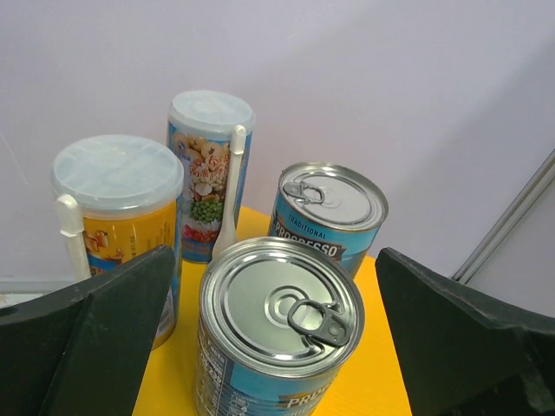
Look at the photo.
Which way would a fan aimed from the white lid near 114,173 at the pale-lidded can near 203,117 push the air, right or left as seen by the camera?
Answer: right
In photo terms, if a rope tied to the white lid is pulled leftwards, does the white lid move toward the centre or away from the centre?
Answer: away from the centre
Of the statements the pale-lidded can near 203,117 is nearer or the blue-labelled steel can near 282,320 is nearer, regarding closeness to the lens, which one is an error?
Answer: the pale-lidded can is nearer
